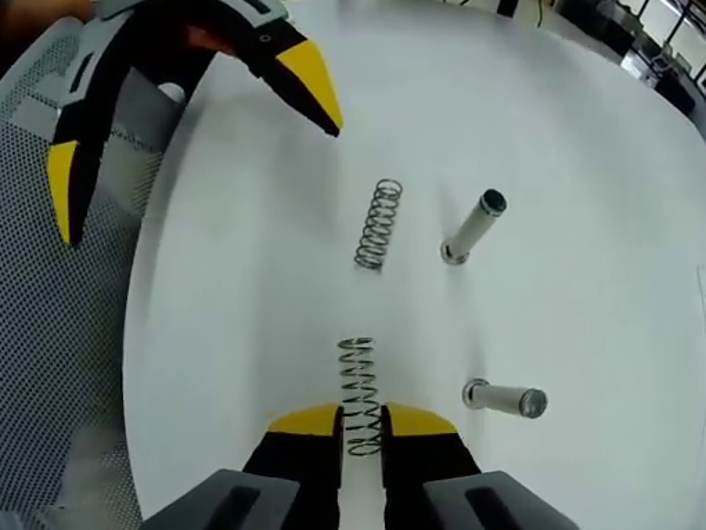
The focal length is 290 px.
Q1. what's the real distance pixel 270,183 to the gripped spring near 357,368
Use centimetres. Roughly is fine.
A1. About 12 centimetres

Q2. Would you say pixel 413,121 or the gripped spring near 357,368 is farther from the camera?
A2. Pixel 413,121

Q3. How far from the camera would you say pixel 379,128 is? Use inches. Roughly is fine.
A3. About 8 inches

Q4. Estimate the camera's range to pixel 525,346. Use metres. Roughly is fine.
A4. About 0.14 metres

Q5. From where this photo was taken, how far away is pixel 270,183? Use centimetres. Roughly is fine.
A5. About 18 centimetres

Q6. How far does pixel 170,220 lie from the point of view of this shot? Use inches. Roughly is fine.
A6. About 7 inches

